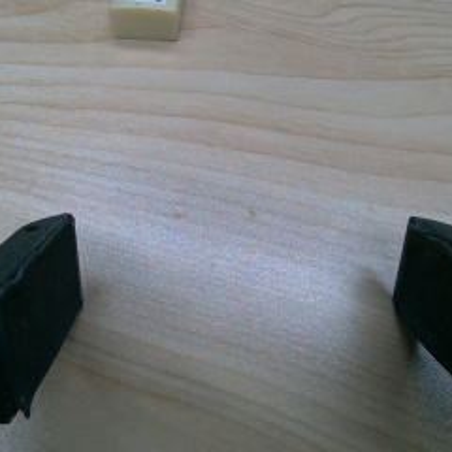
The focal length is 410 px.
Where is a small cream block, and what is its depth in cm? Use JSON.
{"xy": [145, 19], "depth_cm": 13.7}
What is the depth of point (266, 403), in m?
0.091
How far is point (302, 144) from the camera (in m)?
0.124
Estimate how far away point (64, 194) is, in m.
0.116
